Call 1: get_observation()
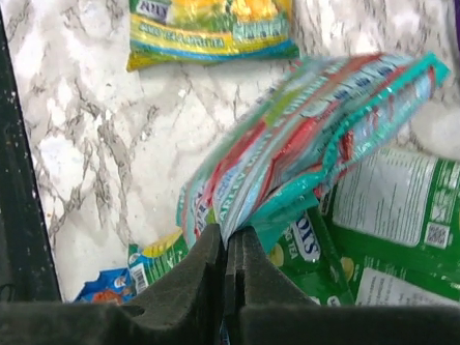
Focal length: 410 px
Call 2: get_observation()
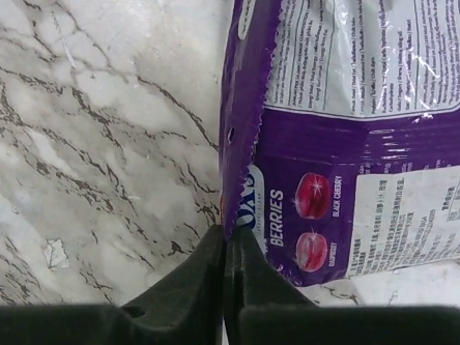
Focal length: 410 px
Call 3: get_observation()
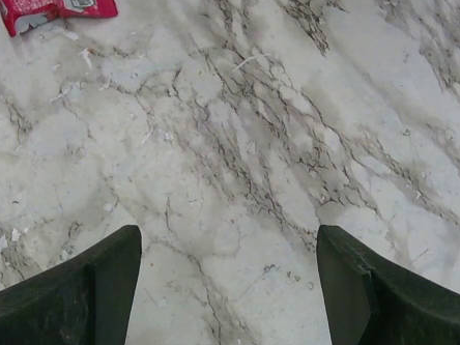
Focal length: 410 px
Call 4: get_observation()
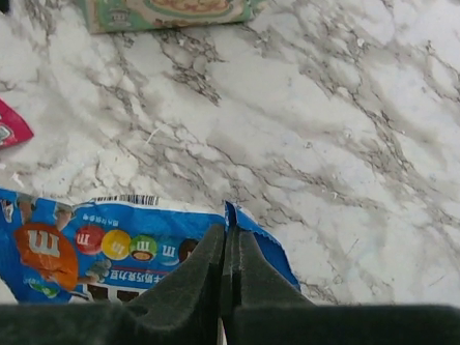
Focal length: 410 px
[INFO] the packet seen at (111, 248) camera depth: 152 millimetres
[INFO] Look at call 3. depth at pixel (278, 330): 304 millimetres
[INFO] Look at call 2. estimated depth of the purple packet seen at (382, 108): 108 millimetres
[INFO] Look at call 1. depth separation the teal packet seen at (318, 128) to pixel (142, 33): 169 millimetres
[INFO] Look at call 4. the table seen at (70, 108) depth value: 429 millimetres
